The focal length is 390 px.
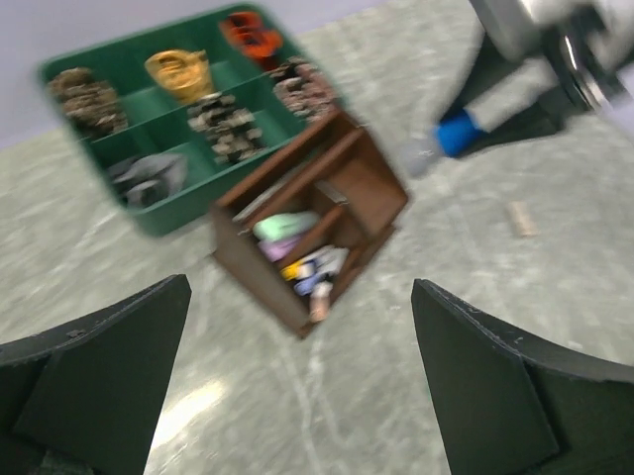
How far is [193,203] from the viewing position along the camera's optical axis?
1.428ft

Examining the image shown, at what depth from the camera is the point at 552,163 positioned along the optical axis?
0.632 meters

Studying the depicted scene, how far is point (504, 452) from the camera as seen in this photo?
77mm

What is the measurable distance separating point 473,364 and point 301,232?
0.306m

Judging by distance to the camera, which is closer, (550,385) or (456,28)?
(550,385)

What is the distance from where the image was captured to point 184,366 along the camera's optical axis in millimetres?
409

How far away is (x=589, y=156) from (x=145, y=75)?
71.8cm

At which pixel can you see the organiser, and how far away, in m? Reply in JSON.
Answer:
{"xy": [328, 198], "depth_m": 0.398}

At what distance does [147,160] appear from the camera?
404mm

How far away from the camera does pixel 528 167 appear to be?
0.618 meters

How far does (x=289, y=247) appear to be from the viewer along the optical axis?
0.371 meters

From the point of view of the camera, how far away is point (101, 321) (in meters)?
0.096

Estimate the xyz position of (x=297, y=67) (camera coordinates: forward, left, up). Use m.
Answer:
(0.515, 0.024, 0.230)

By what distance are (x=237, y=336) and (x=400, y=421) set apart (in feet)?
0.663

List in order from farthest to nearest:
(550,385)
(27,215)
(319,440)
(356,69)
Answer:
(356,69)
(27,215)
(319,440)
(550,385)

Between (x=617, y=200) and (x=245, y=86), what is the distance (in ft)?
2.000

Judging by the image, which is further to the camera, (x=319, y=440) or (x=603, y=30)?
(x=319, y=440)

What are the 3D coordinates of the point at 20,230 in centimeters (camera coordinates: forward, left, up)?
(43.8, 33.7, 1.1)
